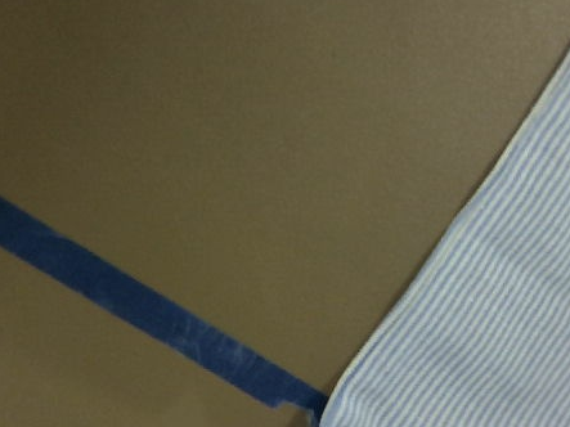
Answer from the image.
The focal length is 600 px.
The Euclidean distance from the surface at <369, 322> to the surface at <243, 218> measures 4.3 cm.
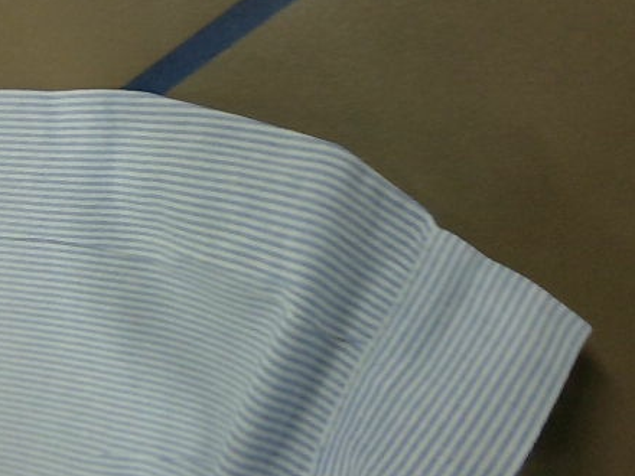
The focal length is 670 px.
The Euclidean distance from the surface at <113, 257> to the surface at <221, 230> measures 4.1 cm.
